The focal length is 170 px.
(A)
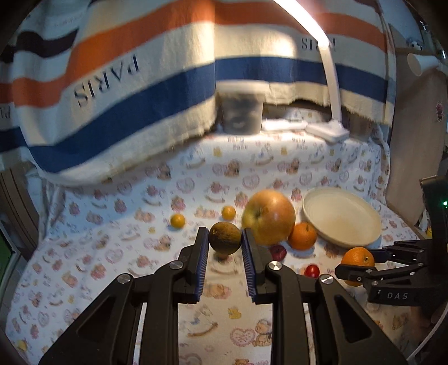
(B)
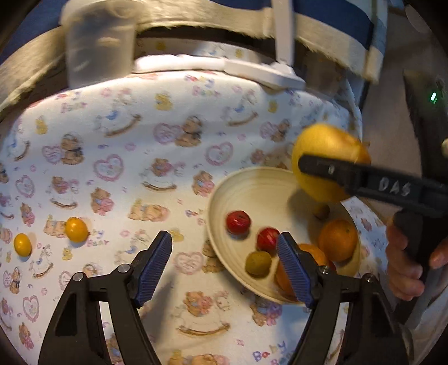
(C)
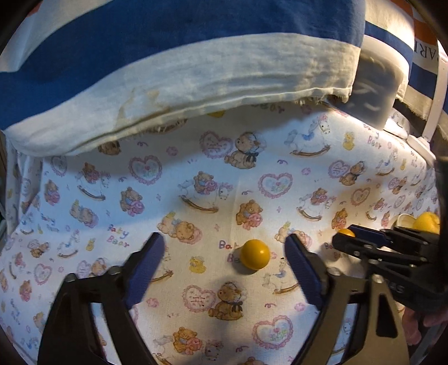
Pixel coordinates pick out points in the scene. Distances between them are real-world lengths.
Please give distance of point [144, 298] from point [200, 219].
0.102 metres

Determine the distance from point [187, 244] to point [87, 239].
0.127 metres

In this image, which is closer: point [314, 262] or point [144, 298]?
Point [314, 262]

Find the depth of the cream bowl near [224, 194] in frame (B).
0.205 metres

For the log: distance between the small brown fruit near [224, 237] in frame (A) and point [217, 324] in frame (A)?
0.140 metres

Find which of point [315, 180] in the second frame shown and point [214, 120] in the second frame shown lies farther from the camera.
Point [214, 120] in the second frame shown

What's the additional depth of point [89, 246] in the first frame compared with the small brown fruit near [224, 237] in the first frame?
0.150 metres

